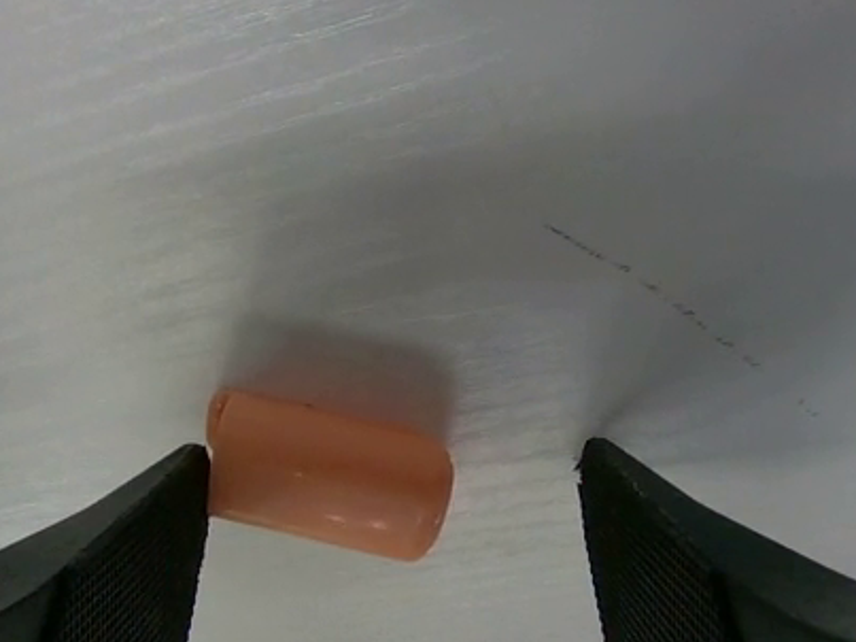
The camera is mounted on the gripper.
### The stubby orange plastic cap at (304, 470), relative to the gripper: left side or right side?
Left

